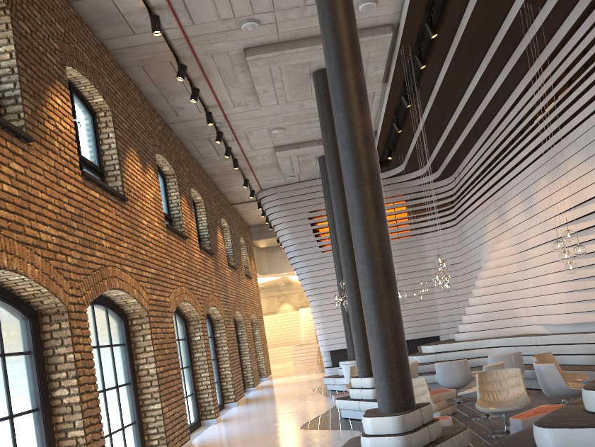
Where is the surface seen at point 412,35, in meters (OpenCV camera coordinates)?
(1.81, -2.91, 10.25)

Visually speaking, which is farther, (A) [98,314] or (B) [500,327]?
(B) [500,327]

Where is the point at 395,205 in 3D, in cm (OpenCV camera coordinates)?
(295, -54, 1889)

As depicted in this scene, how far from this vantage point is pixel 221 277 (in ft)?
54.0

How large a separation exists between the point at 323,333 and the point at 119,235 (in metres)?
11.6

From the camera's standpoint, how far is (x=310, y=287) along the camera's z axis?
19.4 metres

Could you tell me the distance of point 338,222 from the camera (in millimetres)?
10719

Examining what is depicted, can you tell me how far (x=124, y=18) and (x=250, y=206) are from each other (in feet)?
43.1

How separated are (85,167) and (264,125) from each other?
19.4 feet

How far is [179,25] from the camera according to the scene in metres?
9.22

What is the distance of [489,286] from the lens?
44.6 ft

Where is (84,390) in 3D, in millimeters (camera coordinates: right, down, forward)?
(-2214, 1726, 6340)

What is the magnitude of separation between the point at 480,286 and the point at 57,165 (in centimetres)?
956

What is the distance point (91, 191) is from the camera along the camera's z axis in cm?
775

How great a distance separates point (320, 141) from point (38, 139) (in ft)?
31.5

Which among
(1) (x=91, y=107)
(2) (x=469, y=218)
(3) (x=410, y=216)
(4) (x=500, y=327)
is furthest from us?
(3) (x=410, y=216)

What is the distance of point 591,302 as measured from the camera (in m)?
9.82

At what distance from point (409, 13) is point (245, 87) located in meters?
3.45

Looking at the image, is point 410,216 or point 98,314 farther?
point 410,216

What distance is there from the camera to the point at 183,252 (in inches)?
486

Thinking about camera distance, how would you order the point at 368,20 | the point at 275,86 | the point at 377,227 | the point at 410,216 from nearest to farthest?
the point at 377,227 < the point at 368,20 < the point at 275,86 < the point at 410,216

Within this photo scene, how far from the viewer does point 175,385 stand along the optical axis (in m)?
9.94

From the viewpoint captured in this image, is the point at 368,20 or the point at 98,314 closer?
the point at 98,314
